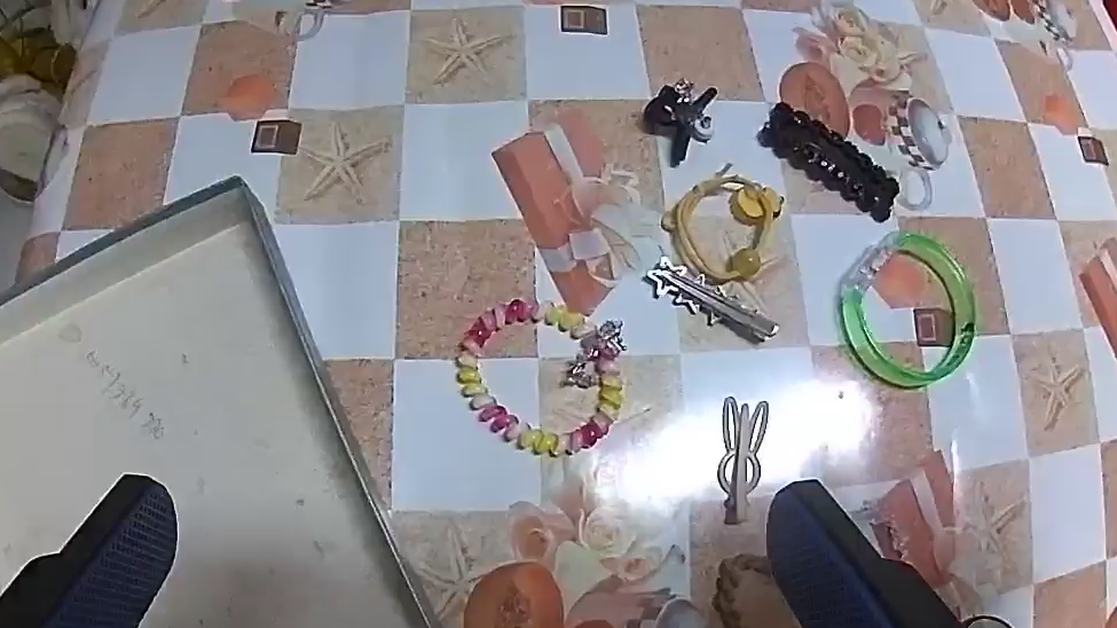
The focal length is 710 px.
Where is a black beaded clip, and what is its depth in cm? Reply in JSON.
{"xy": [793, 134], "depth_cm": 33.3}
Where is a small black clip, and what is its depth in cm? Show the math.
Position in the image: (673, 114)
Endpoints: (660, 88), (704, 141)
Size in pixels = sqrt((704 - 660)^2 + (141 - 88)^2) = 69 px
True size: about 3.5 cm
Depth = focal length * true size / size in pixels = 710 * 3.5 / 69 = 36.0 cm
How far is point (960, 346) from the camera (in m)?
0.295
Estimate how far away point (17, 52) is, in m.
0.972
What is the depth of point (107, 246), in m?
0.305
